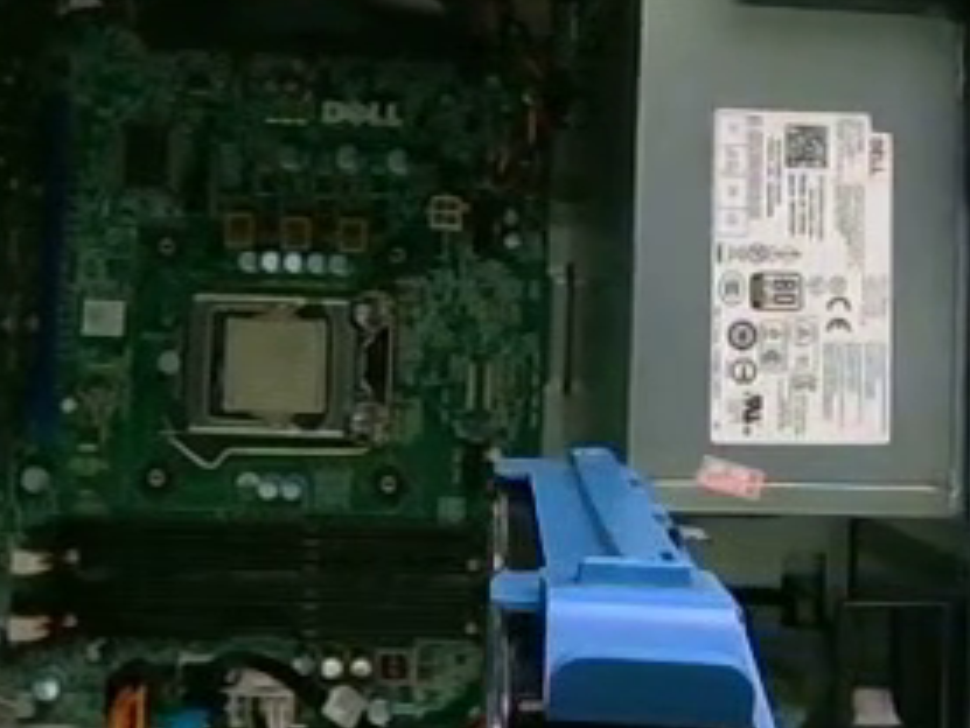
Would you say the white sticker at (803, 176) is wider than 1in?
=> yes
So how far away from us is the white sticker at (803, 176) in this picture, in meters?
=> Roughly 0.323m.
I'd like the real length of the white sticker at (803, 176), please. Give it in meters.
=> Around 0.077m long.
